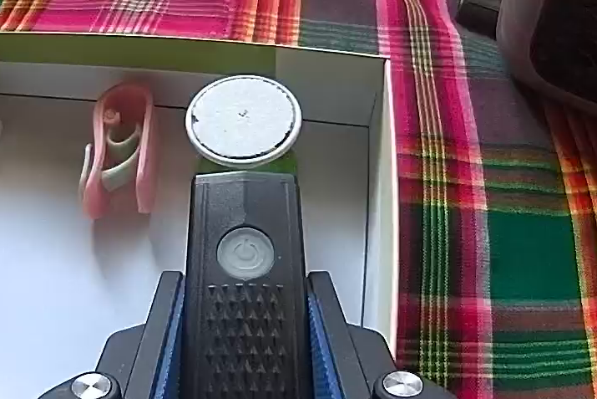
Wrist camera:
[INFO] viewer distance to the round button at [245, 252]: 11 cm.
